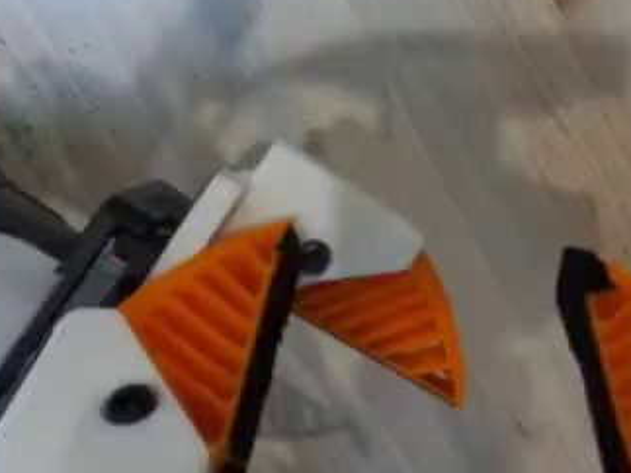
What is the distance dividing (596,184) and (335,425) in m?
0.195

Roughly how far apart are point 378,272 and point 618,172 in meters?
0.209

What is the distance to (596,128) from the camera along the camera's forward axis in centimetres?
35.1

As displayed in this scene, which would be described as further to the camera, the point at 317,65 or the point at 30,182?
the point at 30,182

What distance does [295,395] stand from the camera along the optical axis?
15.85 inches

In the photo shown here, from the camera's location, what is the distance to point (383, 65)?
13.99 inches

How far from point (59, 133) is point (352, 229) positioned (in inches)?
9.19

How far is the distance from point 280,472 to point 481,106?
232mm

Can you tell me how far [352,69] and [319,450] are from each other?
0.211 m

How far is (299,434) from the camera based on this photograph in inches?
16.05

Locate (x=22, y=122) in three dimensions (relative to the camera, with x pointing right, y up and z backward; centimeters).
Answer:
(-14.5, 5.8, -38.2)

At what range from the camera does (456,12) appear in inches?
13.60

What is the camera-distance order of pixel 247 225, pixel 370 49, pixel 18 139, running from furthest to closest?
1. pixel 18 139
2. pixel 370 49
3. pixel 247 225

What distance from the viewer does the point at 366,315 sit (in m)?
0.216

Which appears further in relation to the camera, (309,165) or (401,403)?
(401,403)

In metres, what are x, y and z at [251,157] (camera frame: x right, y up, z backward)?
(-0.032, 0.041, -0.374)

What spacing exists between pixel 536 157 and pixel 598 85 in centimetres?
4.8

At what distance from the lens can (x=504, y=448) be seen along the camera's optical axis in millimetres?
398

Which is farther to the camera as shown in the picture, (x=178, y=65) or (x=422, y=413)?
(x=422, y=413)

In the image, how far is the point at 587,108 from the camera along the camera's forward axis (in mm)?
349

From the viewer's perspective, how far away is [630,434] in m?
0.110

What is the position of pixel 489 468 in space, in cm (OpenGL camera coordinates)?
(9.9, -13.2, -40.1)

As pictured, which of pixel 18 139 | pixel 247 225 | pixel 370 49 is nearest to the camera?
pixel 247 225
